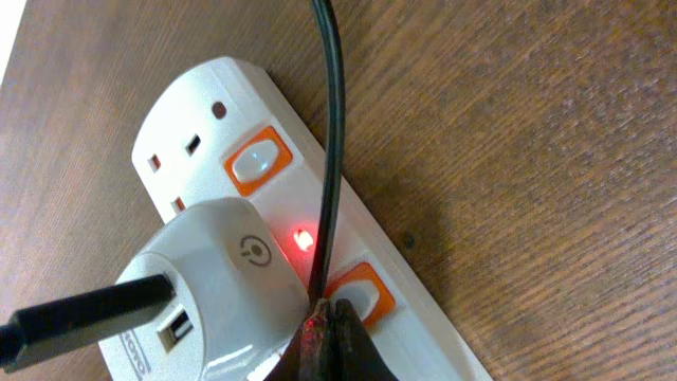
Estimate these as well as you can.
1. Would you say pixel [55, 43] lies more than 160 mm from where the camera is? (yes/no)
Yes.
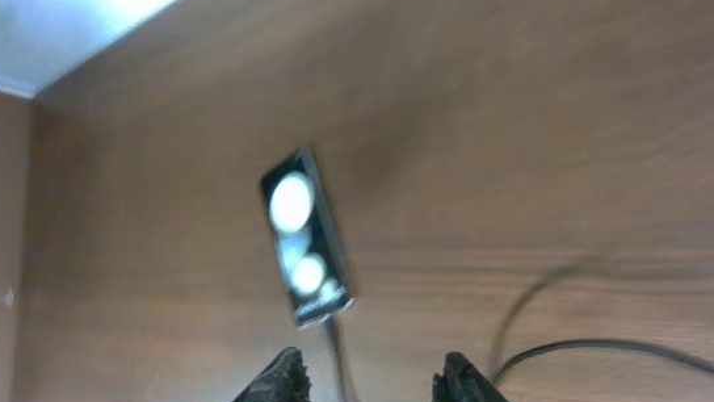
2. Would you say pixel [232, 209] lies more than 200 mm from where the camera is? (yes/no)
Yes.
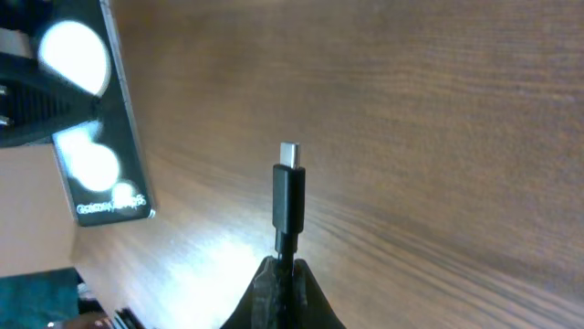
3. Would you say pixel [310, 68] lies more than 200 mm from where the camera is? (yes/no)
Yes.
